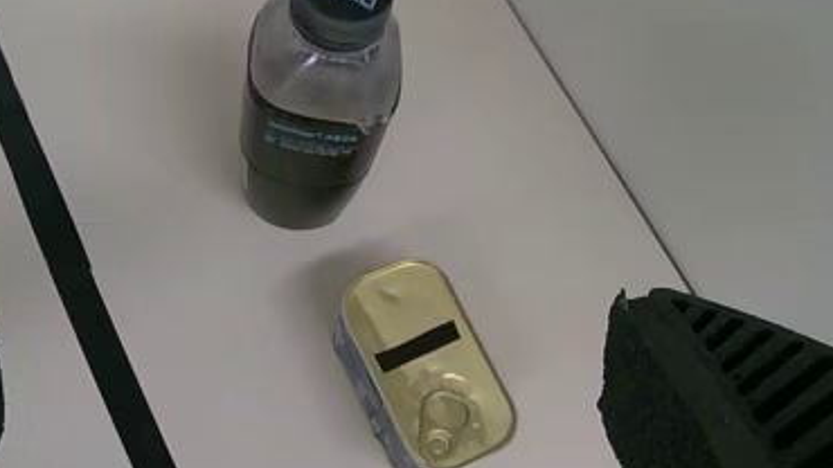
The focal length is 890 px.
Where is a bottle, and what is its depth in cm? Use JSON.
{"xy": [323, 79], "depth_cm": 36.2}
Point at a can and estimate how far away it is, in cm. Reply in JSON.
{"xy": [437, 406], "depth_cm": 40.8}
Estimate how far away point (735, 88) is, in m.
0.437
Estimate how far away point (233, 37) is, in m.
0.519
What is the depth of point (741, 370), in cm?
9.3
